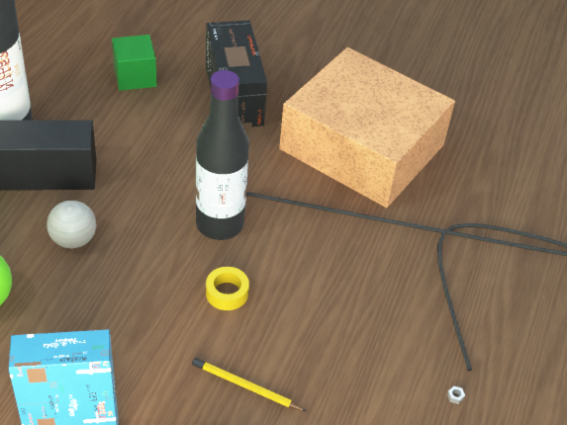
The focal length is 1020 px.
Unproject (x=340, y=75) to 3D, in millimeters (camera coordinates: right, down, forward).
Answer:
(76, -181, 1345)

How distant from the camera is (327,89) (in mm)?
1325

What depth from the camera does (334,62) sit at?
4.469ft

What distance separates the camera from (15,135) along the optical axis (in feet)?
4.075

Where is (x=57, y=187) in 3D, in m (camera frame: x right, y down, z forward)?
(-0.281, -0.031, 1.280)

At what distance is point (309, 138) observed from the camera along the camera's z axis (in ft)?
4.305

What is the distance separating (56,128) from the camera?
1255 millimetres

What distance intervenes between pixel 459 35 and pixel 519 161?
0.275 meters

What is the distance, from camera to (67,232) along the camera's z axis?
1.184 metres

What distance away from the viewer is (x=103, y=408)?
3.243ft

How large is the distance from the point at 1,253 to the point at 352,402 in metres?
0.449

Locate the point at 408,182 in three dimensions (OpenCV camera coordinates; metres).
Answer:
(0.163, -0.039, 1.328)

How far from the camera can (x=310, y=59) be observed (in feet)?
4.893

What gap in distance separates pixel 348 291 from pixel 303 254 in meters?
0.076

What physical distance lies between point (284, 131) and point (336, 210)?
13.0cm

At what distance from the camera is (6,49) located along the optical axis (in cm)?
121.8
